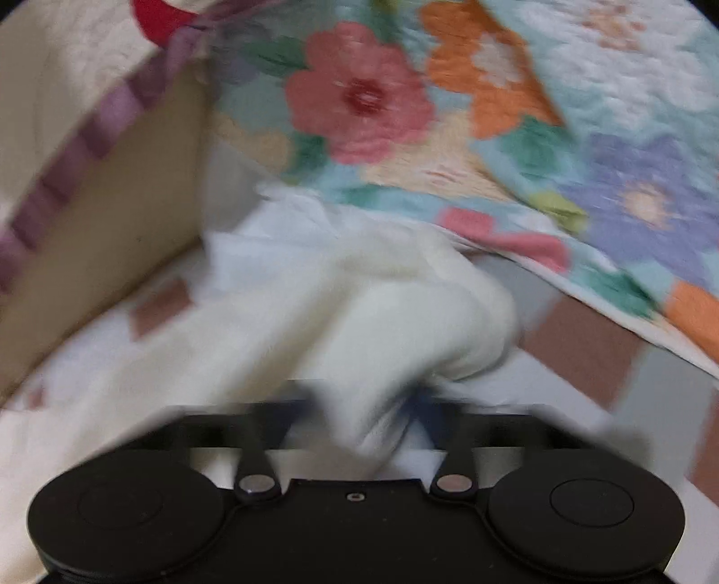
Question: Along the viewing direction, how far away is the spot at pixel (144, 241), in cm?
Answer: 29.4 cm

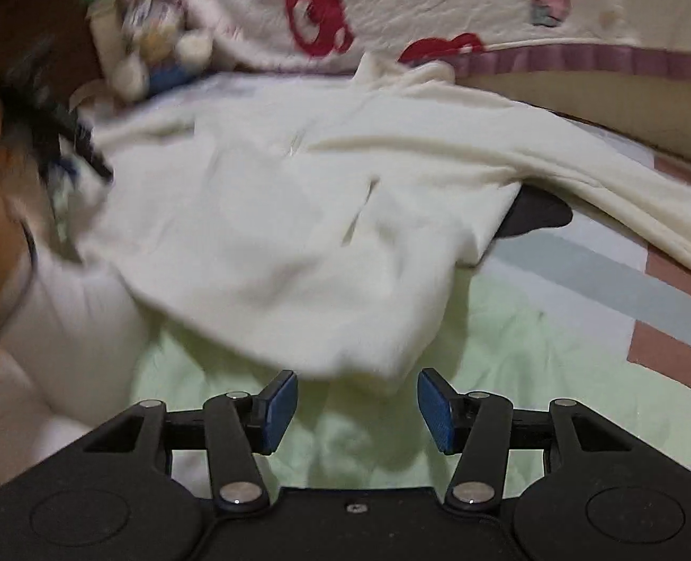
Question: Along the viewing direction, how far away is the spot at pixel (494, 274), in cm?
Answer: 29.7 cm

